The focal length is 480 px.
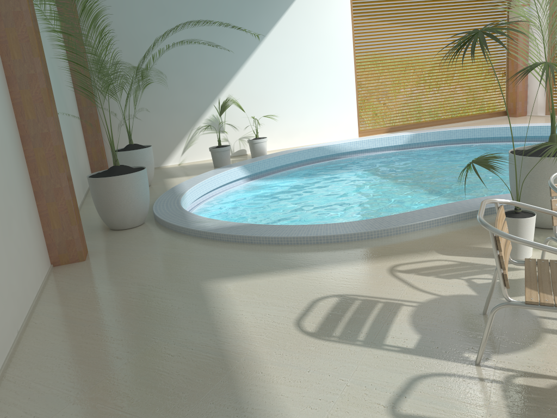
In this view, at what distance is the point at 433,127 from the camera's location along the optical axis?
1136 centimetres

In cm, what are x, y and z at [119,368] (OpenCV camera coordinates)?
(-89, 90, 272)

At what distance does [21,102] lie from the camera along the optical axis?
4156mm

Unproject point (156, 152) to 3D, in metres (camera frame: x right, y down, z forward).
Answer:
(-2.45, -1.14, 9.71)

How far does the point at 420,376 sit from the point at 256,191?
5.79 metres

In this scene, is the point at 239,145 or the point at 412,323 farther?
the point at 239,145

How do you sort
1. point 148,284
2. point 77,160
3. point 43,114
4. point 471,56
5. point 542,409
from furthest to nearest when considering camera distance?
1. point 77,160
2. point 43,114
3. point 148,284
4. point 471,56
5. point 542,409

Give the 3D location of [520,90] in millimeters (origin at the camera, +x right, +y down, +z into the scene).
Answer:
(5751, -2820, 11447)

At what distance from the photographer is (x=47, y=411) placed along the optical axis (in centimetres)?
241

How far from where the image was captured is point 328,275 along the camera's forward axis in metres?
3.67

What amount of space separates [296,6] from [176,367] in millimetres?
8811

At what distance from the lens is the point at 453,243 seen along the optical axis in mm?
4033

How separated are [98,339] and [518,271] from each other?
287 cm

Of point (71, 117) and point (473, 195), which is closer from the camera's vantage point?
point (473, 195)

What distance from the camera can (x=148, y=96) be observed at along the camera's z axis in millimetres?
9437

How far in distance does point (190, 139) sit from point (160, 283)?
20.9 feet

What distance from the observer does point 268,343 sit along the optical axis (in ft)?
9.22

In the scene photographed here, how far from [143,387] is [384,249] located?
2312 mm

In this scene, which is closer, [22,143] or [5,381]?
[5,381]

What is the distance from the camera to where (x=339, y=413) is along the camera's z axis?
216cm

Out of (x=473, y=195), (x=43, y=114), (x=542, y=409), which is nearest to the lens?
(x=542, y=409)

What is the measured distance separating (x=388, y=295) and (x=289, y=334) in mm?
779

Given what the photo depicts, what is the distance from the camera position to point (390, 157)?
31.8ft
